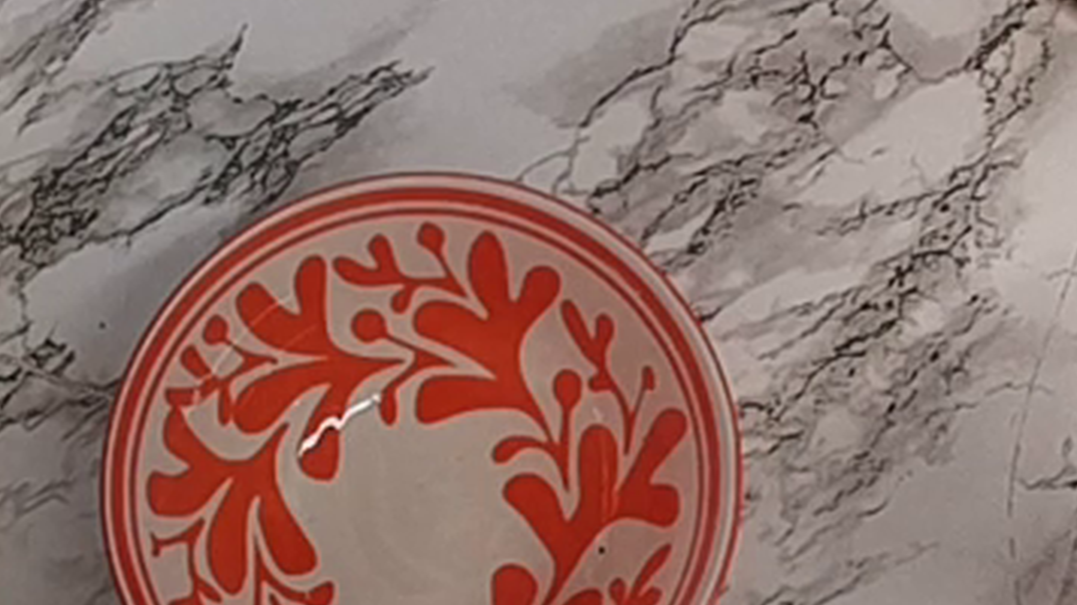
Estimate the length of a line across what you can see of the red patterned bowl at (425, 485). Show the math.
Real size ≈ 11.5 cm
Edge pixels: (104, 485), (742, 485)
Apparent size = 742 − 104 = 638 px
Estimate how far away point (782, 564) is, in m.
0.23
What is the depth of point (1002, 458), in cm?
22.8
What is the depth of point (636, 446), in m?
0.20
